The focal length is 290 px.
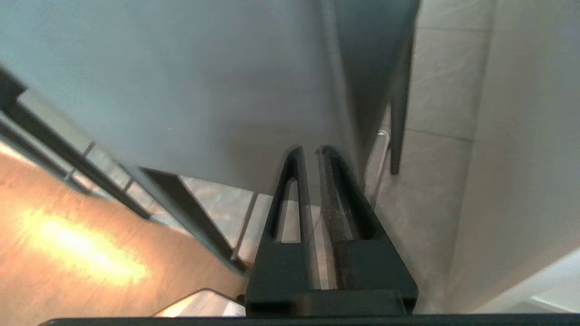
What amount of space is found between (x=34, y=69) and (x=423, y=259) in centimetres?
81.4

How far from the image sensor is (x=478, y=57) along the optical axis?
3.675 feet

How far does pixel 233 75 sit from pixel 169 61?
48mm

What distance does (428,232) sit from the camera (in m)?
0.778

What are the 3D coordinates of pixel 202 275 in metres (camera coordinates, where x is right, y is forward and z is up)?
(-0.262, 0.845, -0.322)

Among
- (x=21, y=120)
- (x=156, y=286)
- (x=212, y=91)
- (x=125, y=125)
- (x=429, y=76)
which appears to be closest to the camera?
(x=212, y=91)

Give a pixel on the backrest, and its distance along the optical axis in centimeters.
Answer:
(181, 82), 21.6 centimeters

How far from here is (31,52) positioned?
0.235 m

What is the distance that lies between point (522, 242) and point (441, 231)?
55.6 cm

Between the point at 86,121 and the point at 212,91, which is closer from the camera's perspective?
the point at 212,91

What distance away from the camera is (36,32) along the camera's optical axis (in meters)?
0.216

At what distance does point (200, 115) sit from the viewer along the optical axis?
0.801ft

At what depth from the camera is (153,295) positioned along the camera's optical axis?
2.751 ft

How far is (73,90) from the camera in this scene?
0.272m

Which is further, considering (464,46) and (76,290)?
(464,46)

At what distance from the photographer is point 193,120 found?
0.825 ft

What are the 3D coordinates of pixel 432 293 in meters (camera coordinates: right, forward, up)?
(0.336, 0.693, -0.309)

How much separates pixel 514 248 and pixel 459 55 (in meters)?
1.112
